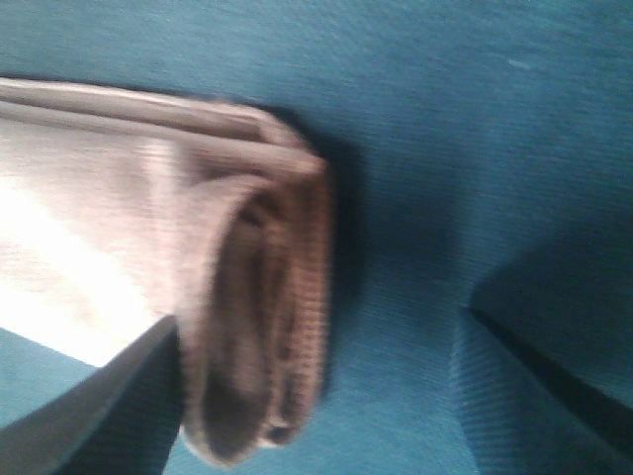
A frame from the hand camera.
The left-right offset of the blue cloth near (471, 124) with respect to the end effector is 3.8 cm to the right.
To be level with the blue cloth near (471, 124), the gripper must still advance 1.9 cm.
